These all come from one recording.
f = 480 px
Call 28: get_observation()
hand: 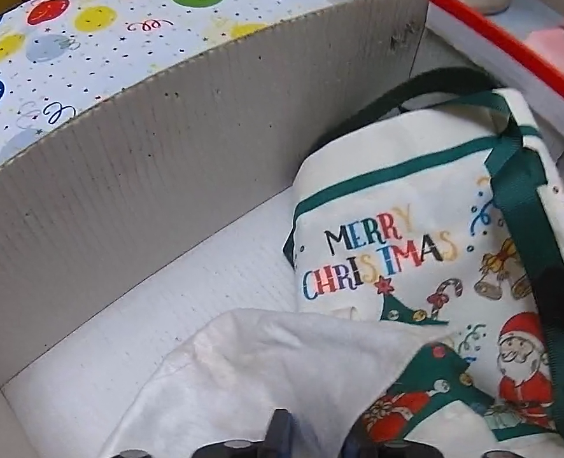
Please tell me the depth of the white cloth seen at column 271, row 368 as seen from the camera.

16.7 centimeters

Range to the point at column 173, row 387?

17.5 centimeters

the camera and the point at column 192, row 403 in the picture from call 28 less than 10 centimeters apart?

No

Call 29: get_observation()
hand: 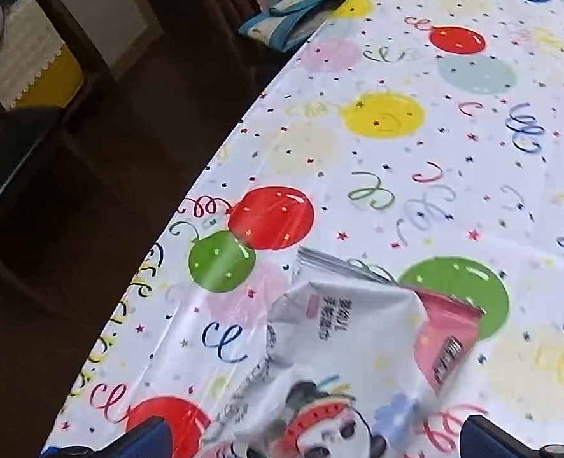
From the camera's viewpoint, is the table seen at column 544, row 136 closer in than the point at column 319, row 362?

No

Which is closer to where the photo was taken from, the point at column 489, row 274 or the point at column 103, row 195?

The point at column 489, row 274

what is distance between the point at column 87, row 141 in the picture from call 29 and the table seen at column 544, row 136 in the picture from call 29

169.4 centimeters

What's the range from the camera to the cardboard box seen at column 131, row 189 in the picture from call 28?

18.3 centimeters

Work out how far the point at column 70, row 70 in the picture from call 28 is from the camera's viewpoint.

32.7 centimeters

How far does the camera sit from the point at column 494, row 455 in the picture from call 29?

10.1 centimeters

